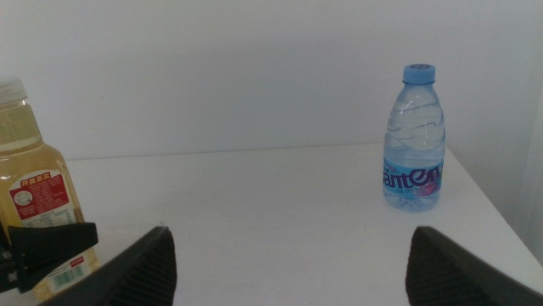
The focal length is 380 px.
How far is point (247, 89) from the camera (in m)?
0.599
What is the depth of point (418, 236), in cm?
11.0
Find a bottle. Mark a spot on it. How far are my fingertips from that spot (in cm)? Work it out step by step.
Where the fingertips would meet: pixel (289, 258), depth ≈ 11.9 cm
Bottle: pixel (416, 127), depth ≈ 41.3 cm
Forward = object depth − fingertip depth = 41.3 − 11.9 = 29.4 cm
Right of the fingertips ≈ 15.4 cm
Down from the fingertips ≈ -6.2 cm
Total distance = √(forward² + right² + down²) = √(29.4² + 15.4² + (-6.2)²) = 33.8 cm
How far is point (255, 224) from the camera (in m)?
0.452
